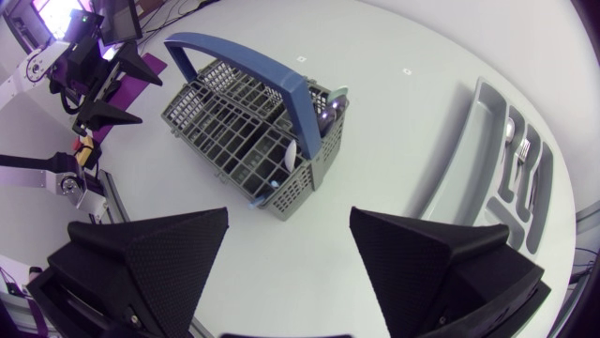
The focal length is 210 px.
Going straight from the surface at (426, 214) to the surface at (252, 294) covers 10.4 in.
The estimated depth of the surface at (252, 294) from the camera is 10.2 in.
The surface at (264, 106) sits 9.3 in from the camera.
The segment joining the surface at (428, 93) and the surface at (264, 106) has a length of 13.3 in.
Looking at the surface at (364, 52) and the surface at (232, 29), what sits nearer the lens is the surface at (364, 52).
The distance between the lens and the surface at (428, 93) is 13.9 in.
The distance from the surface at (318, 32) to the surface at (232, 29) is 10.5 in.
